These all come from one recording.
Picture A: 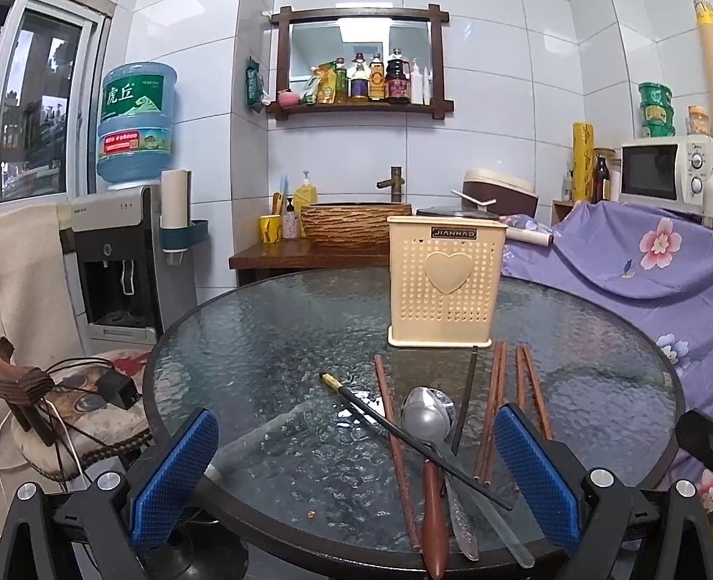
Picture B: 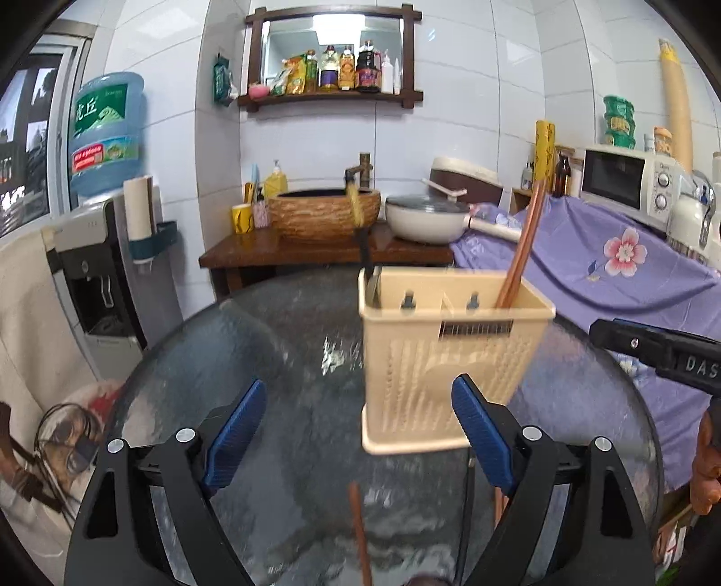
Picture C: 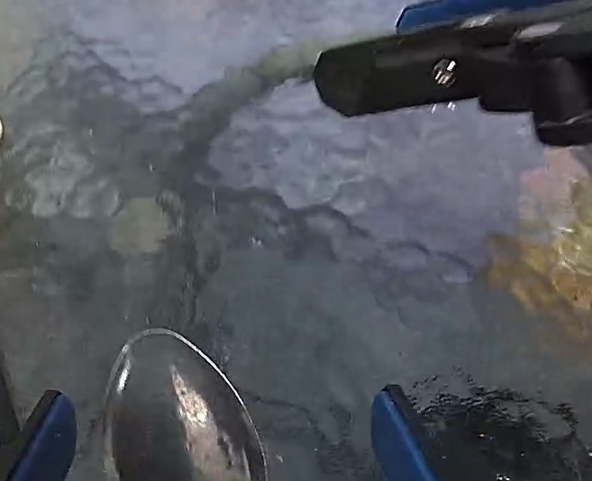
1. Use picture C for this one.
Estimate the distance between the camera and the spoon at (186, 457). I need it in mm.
About 109 millimetres.
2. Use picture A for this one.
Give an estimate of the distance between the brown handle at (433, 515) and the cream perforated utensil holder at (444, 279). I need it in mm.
About 274 millimetres.
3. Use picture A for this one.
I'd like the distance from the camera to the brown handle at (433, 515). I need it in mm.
About 172 millimetres.
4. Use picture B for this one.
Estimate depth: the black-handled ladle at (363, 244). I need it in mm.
About 208 millimetres.
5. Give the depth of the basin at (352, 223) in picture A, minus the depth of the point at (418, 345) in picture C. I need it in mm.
879 millimetres.
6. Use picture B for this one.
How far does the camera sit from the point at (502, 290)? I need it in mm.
About 218 millimetres.
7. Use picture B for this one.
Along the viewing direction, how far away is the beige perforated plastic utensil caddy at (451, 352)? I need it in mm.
About 174 millimetres.
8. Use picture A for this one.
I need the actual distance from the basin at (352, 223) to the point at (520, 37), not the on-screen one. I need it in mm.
About 1273 millimetres.
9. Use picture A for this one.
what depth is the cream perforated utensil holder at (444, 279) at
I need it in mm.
About 396 millimetres.
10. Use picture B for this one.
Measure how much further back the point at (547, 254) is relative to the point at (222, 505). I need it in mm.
About 541 millimetres.
